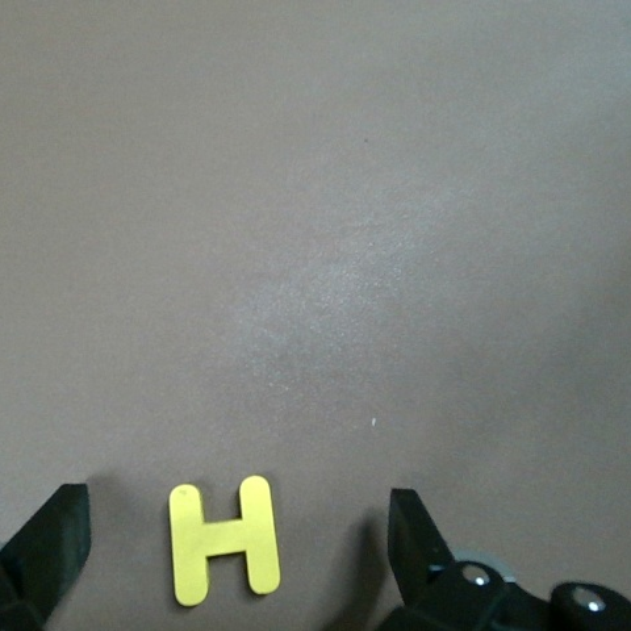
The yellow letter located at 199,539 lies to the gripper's left.
